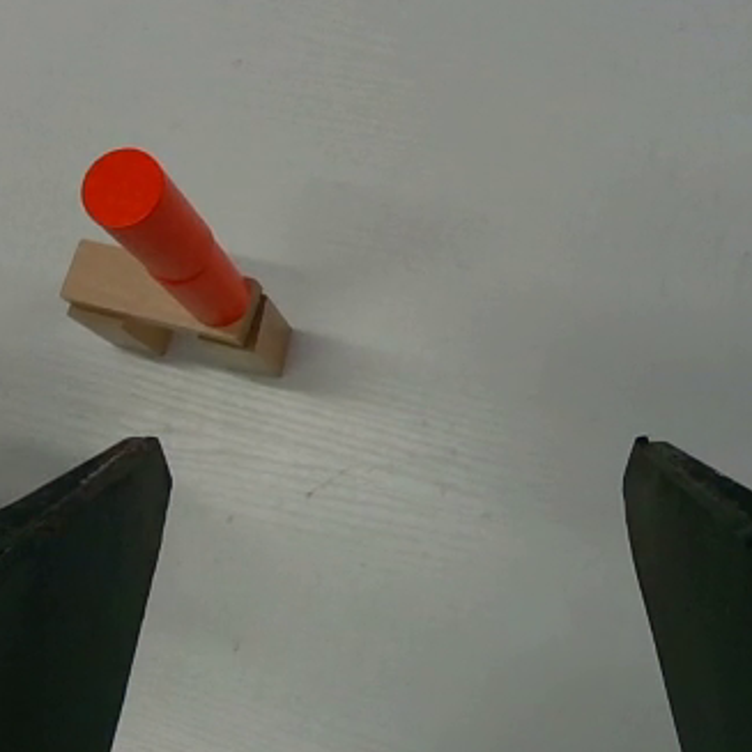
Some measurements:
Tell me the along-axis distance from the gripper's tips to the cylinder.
11.0 cm
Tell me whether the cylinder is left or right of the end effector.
left
